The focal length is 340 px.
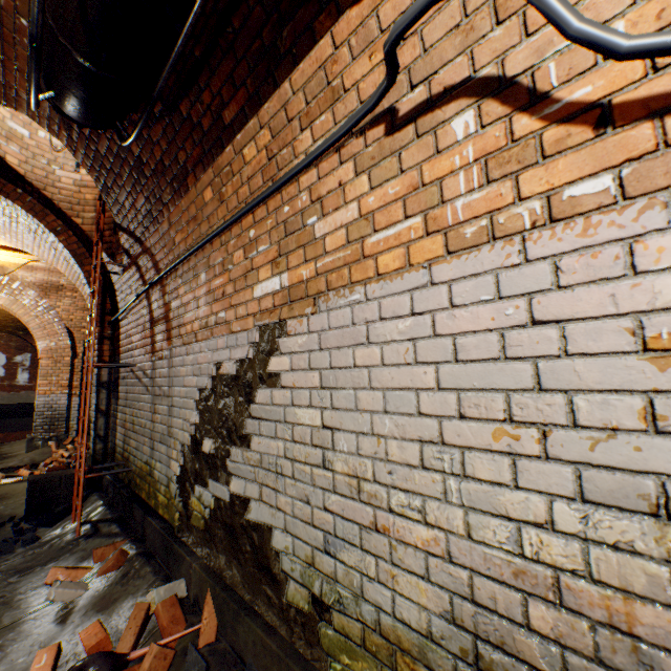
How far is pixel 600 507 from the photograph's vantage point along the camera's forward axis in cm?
83

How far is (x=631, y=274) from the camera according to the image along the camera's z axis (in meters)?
0.81

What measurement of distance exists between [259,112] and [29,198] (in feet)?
15.9

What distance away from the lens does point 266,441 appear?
1.92 m

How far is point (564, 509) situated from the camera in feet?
2.89

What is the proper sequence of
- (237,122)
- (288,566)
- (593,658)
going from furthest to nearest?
(237,122) → (288,566) → (593,658)

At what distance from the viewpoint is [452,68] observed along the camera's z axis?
3.75 ft

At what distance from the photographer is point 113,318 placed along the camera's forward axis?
4902mm

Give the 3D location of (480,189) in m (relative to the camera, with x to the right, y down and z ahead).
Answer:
(0.47, -0.47, 1.08)

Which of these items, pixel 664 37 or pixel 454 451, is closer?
pixel 664 37

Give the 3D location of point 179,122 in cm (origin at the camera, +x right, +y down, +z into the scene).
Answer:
(-112, -154, 242)

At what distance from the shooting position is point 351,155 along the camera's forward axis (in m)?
1.49

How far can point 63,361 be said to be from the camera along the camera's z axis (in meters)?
9.35

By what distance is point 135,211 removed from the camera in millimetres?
3508

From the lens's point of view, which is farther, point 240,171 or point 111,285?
point 111,285

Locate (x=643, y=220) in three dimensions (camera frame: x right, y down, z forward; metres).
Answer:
(0.73, -0.27, 0.80)

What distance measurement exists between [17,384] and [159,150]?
24.4m

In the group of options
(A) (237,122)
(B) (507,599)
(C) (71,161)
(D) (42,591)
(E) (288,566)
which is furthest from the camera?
(C) (71,161)

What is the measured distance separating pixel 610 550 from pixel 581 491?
0.14m

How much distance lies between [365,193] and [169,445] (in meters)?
2.92

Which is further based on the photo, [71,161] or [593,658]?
[71,161]

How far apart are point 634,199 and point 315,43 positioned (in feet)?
4.88

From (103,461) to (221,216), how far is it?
4584 mm
